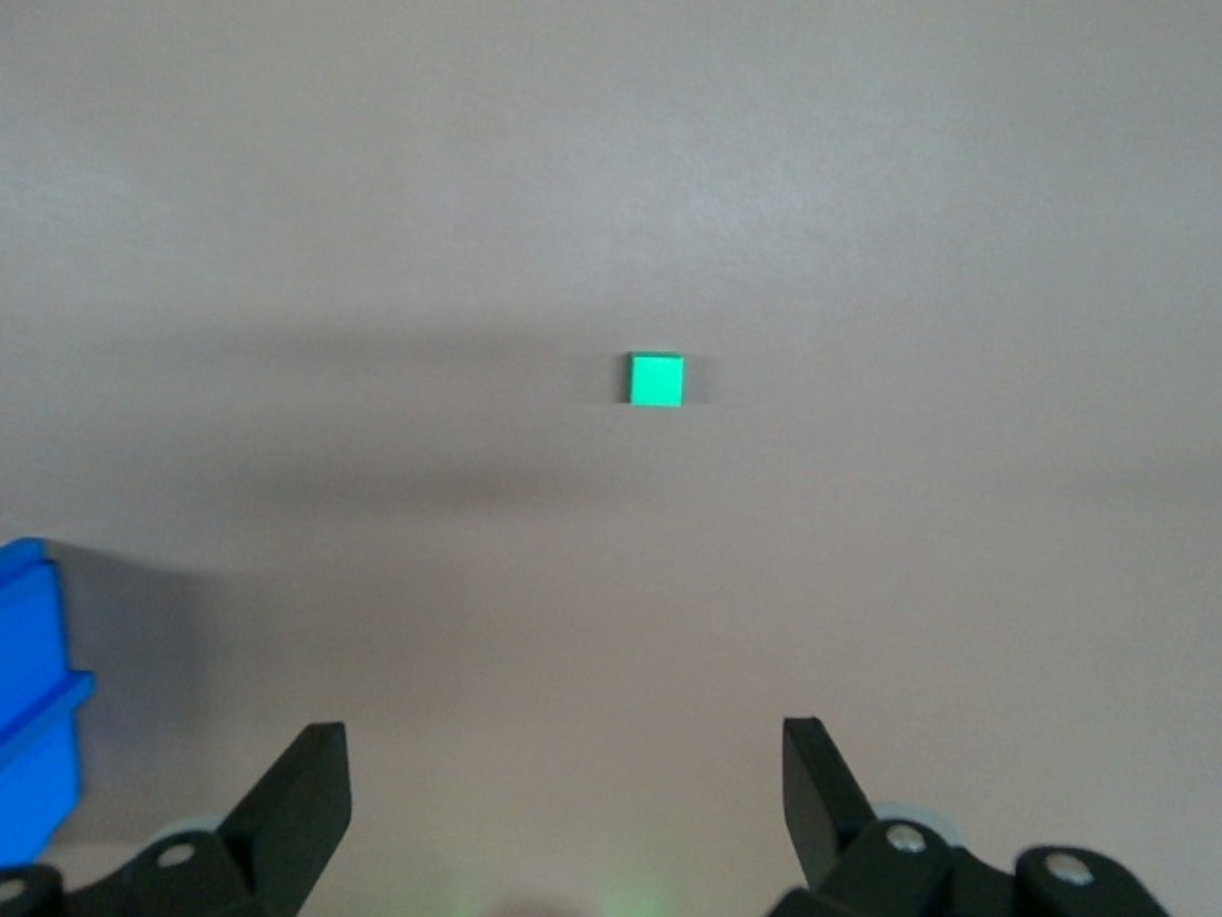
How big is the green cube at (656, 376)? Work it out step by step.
Actual span ≈ 3.7 cm
Opposite edges: (656, 354), (656, 405)
Span in the image = 405 − 354 = 51 px
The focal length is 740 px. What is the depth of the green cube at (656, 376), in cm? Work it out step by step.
Distance from the camera = focal length × actual span ÷ span in the image = 740 × 3.7 ÷ 51 = 53.7 cm
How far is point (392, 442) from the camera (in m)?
0.568
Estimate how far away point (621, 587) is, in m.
0.605
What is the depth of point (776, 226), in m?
0.534
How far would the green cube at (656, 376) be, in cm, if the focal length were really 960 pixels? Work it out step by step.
Distance from the camera = focal length × actual span ÷ span in the image = 960 × 3.7 ÷ 51 = 69.6 cm
